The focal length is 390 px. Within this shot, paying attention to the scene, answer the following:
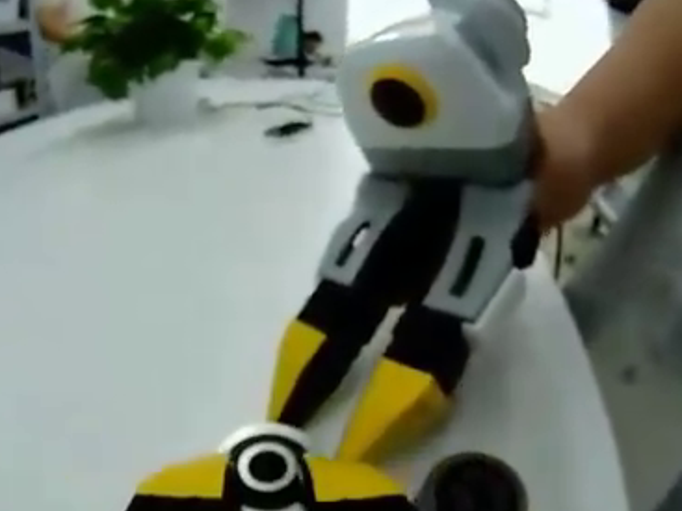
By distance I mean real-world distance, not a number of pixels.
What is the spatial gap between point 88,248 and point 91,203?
108 millimetres

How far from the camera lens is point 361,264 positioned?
0.170 meters

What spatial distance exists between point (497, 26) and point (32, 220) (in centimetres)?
40.7

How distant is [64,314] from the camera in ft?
0.631

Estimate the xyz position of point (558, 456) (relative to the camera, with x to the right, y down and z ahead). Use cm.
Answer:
(10.7, 8.9, 14.7)

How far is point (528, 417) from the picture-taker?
0.168 m

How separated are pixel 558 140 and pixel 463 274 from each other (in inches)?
4.44

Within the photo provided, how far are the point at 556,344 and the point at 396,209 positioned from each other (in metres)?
0.141

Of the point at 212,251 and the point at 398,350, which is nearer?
the point at 398,350

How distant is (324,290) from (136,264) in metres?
0.155

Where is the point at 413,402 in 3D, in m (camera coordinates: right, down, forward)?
(0.025, 0.047, 0.123)

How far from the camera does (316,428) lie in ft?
0.507

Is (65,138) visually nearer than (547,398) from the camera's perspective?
No

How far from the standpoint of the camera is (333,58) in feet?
14.455

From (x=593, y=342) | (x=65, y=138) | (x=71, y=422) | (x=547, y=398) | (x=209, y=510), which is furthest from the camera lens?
(x=65, y=138)

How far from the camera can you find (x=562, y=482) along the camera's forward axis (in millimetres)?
135

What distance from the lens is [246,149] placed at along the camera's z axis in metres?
0.531

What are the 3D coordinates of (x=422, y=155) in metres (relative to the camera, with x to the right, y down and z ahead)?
(0.035, -0.042, 0.161)

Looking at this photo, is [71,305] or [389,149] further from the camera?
[71,305]

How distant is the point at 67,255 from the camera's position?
0.250 metres

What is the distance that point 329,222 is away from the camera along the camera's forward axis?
33.4 cm

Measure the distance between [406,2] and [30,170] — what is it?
511.2 centimetres

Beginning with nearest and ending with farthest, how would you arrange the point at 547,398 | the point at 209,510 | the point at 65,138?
the point at 209,510, the point at 547,398, the point at 65,138
